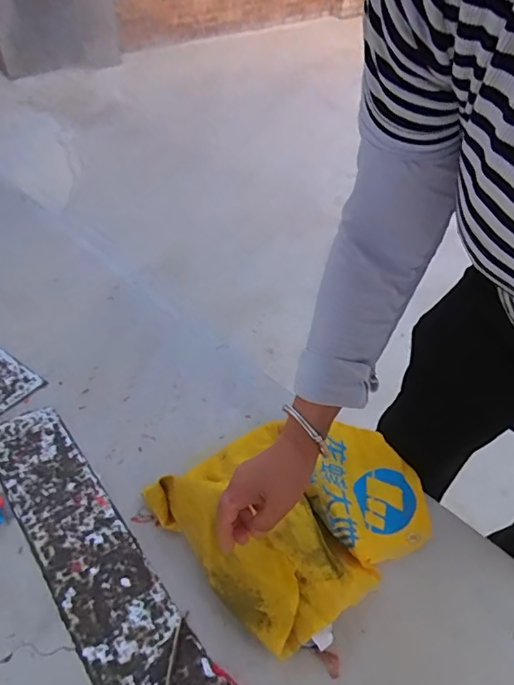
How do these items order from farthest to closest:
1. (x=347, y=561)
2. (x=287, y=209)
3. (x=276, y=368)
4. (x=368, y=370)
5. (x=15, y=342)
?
(x=287, y=209) → (x=276, y=368) → (x=15, y=342) → (x=347, y=561) → (x=368, y=370)

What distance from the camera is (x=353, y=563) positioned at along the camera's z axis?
550 mm

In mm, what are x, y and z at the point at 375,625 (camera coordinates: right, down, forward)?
(130, 308, 532)

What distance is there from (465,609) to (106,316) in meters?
0.71

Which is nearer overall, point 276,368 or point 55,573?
point 55,573

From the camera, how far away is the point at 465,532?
2.001ft

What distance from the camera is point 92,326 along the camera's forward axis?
868 mm

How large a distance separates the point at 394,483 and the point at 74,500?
1.360 ft

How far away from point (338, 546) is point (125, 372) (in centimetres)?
42.3

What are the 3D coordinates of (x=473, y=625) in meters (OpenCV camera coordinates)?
(0.239, 0.312, 0.538)

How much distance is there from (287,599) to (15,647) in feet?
0.94

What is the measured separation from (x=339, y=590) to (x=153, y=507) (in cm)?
23.6

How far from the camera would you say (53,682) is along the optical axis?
482mm

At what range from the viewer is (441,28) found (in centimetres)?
22.7

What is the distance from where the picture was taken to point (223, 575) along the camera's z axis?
51.6 centimetres

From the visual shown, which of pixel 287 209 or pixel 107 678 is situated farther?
pixel 287 209

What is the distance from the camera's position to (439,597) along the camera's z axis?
55.7 cm

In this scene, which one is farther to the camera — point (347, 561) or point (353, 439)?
point (353, 439)

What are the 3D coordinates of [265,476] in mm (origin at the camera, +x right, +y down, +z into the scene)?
(8, 126, 460)

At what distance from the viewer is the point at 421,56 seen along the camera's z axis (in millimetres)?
240

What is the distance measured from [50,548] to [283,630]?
28.9 cm

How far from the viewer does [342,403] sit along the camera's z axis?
459mm

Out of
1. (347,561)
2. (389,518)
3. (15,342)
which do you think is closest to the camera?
(347,561)
